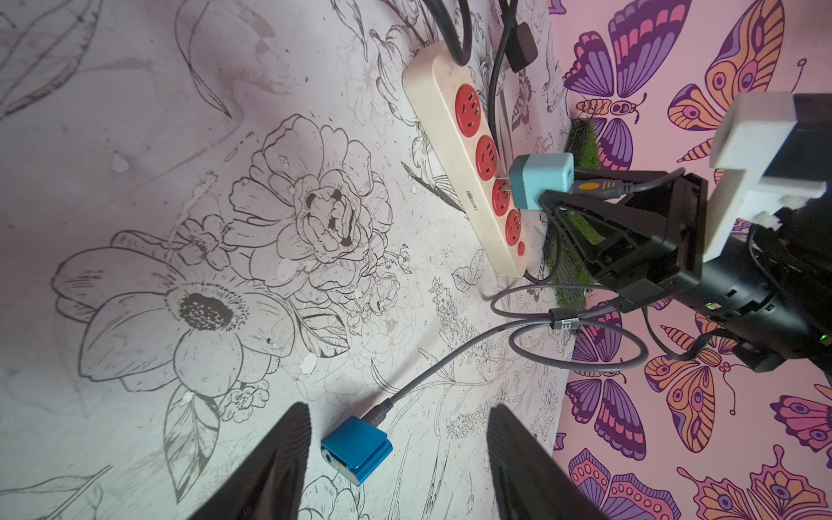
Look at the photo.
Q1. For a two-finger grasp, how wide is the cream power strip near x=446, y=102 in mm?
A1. Around 51 mm.

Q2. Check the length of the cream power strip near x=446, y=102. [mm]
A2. Around 245 mm.

